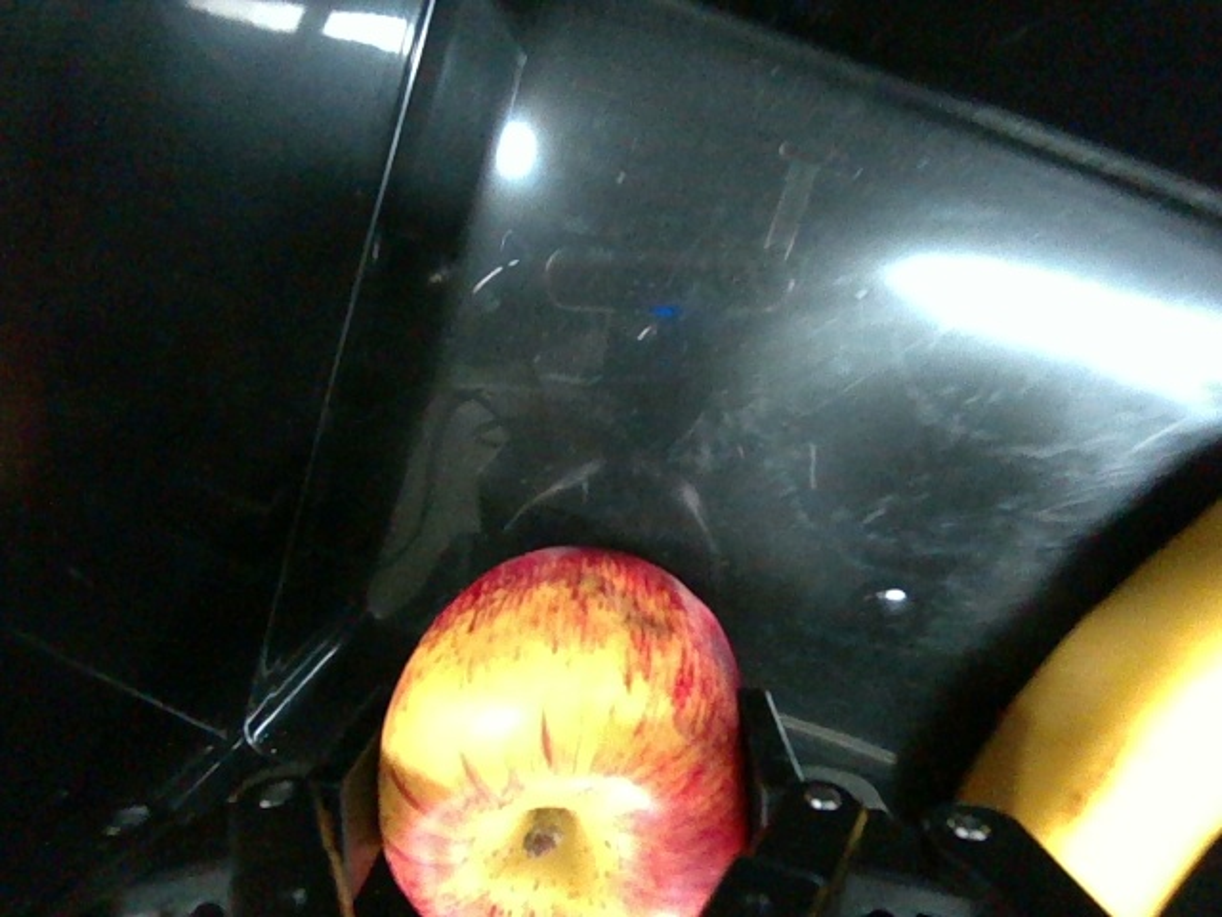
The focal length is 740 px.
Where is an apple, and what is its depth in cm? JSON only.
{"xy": [562, 763], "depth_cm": 11.7}
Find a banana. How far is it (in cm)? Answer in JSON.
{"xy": [1100, 755], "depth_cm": 15.2}
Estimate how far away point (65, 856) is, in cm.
9.7
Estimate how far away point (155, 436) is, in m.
0.131
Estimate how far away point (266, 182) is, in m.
0.134
